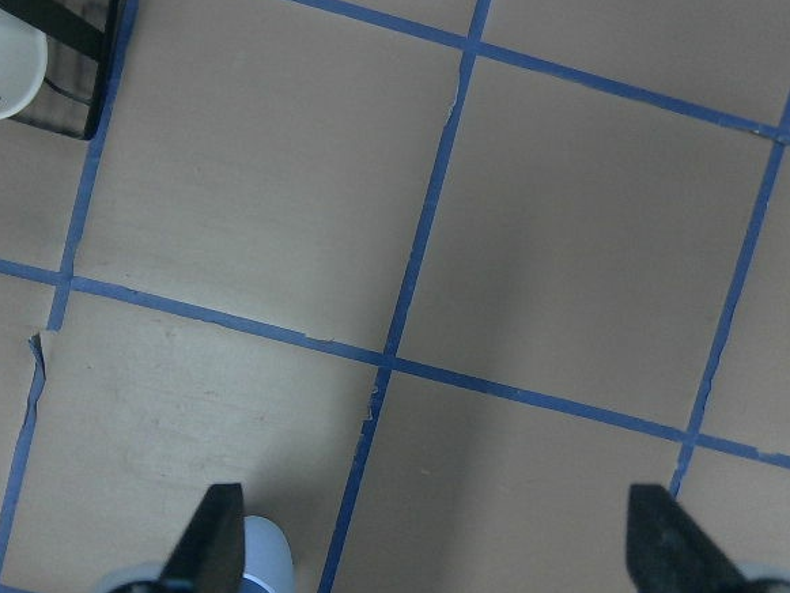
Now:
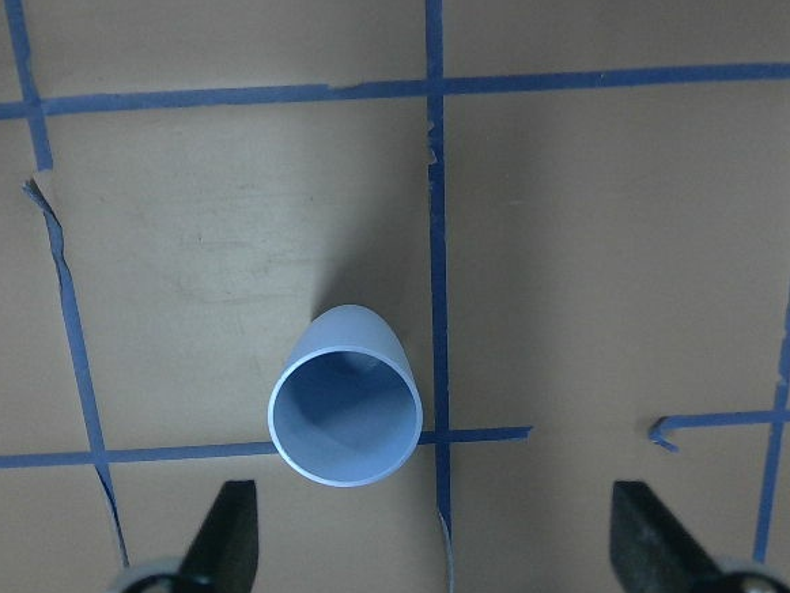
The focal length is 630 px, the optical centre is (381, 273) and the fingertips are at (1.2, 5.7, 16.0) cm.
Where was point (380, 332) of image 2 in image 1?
[279, 558]
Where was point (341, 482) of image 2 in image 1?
out of view
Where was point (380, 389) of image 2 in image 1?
out of view
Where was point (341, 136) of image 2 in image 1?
[302, 377]
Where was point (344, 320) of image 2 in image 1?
[252, 531]
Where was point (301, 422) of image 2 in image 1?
out of view
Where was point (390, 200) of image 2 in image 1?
[325, 439]
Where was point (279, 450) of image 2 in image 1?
out of view
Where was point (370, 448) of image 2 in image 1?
out of view
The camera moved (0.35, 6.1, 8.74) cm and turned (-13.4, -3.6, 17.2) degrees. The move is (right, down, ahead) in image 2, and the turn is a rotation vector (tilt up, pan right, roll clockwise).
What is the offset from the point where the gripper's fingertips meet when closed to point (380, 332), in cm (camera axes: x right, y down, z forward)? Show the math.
In image 1: (279, 558)
Lens distortion: small
Without the rotation = (279, 558) rotated by (13.4, 3.6, -17.2) degrees = (386, 406)
Shift in y = 406 − 332 = 74 px
Pixels from centre = 406 − 273 = 133 px
Depth = (focal length × move down − pixels from centre × move ahead) ÷ shift = (630 × 6.1 − 133 × 8.74) ÷ 74 = (3843 − 1162.42) ÷ 74 = 2680.58 ÷ 74 = 36.2 cm
Right of the camera = (x − centre x) × depth ÷ focal length = (380 − 381) × 36.2 ÷ 630 = -0.1 cm
Down from the camera = (y − centre y) × depth ÷ focal length = (332 − 273) × 36.2 ÷ 630 = 3.4 cm
From the fingertips = (right, down, depth) − fingertips = (-0.1, 3.4, 36.2) − (1.2, 5.7, 16.0) = (-1.3, -2.3, 20.2) cm
Between the fingers? no
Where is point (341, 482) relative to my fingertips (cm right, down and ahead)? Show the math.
In image 1: out of view, so can't triangulate
Estimated depth ≈ 33.1 cm
Right of the camera = (x − centre x) × depth ÷ focal length = (341 − 381) × 33.1 ÷ 630 = -2.1 cm
Down from the camera = (y − centre y) × depth ÷ focal length = (482 − 273) × 33.1 ÷ 630 = 11.0 cm
From the fingertips = (right, down, depth) − fingertips = (-2.1, 11.0, 33.1) − (1.2, 5.7, 16.0) = (-3.3, 5.3, 17.1) cm
Between the fingers? no
